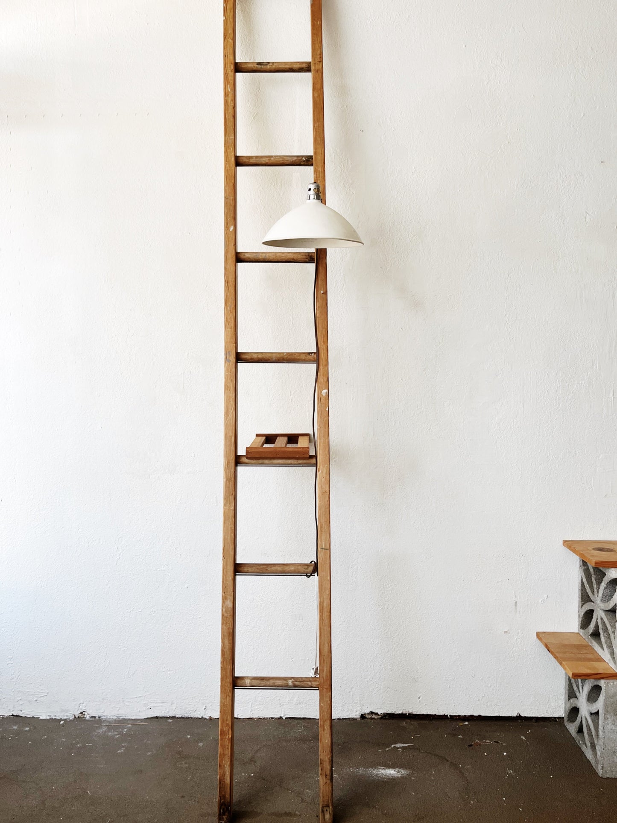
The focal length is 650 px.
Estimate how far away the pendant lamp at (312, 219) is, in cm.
195.6
